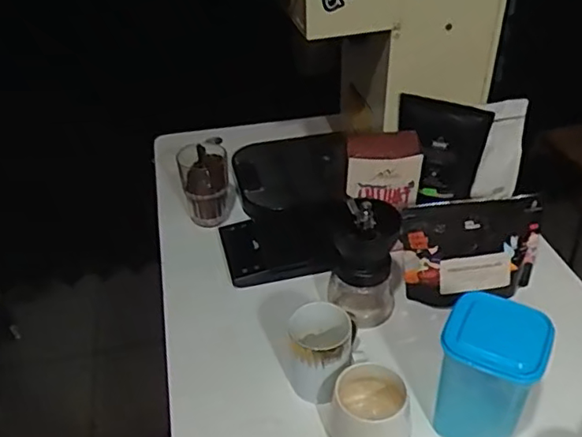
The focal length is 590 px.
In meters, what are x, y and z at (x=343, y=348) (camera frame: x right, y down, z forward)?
(0.059, 0.146, 0.663)

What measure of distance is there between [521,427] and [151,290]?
1.507 metres

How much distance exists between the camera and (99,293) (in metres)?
2.042

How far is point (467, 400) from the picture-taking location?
2.099 ft

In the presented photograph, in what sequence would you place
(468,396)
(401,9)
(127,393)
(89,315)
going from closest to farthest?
(468,396), (401,9), (127,393), (89,315)

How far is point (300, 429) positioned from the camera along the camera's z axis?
2.212 ft

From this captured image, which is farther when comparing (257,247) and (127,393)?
(127,393)

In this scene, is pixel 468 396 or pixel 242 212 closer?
pixel 468 396

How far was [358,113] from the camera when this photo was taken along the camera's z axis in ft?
3.746

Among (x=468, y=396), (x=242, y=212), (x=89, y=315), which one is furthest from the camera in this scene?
(x=89, y=315)

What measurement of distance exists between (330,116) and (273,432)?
2.308 ft

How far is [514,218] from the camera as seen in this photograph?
78.8cm

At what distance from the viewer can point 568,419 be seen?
668 millimetres

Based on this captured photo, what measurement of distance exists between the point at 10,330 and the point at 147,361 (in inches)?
18.61

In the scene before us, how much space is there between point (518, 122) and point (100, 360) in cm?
152.9

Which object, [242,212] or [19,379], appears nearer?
[242,212]

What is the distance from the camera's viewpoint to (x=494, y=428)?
2.092 ft

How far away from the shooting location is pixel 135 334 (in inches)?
76.28

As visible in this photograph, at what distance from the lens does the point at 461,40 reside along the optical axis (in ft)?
2.821

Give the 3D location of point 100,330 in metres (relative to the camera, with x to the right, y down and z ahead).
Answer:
(-0.636, 0.373, 1.972)

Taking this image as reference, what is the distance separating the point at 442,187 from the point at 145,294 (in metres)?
1.311

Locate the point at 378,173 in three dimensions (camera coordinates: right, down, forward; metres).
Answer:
(0.126, -0.065, 0.851)

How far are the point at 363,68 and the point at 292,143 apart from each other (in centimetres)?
24.9
